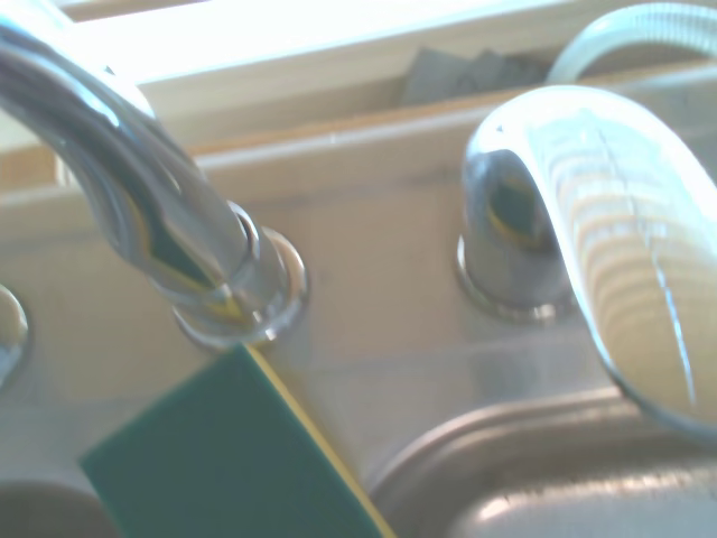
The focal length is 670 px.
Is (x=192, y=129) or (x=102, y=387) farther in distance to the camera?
(x=192, y=129)

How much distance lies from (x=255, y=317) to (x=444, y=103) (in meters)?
0.108

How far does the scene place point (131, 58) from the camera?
36.0 cm

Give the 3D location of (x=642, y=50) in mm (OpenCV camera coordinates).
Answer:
(105, -85, 258)

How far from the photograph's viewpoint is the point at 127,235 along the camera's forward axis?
0.524ft

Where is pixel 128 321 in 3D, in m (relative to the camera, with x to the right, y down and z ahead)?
(-0.086, 0.017, 0.242)

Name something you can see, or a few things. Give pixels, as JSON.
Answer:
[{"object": "handle", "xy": [584, 224]}]

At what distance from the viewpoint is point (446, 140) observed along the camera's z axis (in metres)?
0.249

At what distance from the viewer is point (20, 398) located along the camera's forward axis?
23.9cm

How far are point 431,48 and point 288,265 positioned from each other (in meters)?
0.191

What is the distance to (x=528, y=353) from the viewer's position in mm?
223

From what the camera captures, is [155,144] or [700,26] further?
[700,26]

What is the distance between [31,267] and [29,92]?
153 mm

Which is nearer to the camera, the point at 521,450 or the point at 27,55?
the point at 27,55

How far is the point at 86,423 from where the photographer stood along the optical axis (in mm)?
234

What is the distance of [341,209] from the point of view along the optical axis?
0.246 meters

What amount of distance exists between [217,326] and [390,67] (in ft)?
0.691

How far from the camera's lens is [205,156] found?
259 millimetres
